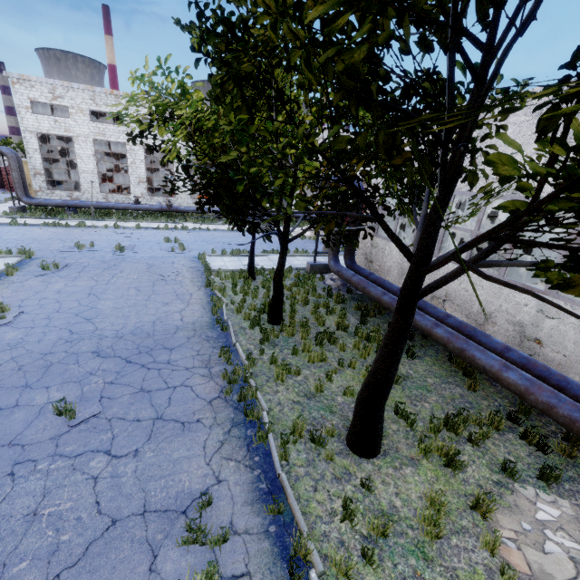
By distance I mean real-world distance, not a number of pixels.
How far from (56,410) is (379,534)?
6.46 metres

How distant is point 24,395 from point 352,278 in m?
11.3

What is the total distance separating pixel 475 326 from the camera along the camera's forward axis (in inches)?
392

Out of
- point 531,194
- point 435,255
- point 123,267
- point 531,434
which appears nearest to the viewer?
point 531,194

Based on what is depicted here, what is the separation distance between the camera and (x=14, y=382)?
6.85 metres

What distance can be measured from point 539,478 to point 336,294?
9.08m

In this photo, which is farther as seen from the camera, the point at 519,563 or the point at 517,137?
the point at 517,137

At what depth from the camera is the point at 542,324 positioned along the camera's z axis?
810cm

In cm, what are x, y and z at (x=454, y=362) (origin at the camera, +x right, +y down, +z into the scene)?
(514, 225, 906)

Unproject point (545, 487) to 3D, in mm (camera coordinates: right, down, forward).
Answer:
(4910, 3794, 5582)

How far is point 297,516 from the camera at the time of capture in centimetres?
457

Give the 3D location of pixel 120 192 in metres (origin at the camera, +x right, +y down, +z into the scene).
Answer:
(-19.94, -11.50, 34.22)

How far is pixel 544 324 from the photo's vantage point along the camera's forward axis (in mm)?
8062

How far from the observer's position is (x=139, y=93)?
4895 mm

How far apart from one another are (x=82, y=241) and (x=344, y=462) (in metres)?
20.8

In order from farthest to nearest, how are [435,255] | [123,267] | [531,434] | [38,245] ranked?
[38,245] > [123,267] > [435,255] > [531,434]

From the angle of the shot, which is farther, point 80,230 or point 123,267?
point 80,230

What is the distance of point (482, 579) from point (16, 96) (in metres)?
40.7

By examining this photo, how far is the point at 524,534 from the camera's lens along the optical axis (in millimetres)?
4742

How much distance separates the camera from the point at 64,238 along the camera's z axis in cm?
1917

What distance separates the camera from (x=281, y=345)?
9.41m

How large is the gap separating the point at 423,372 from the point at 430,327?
141cm

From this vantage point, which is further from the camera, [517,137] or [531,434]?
[517,137]
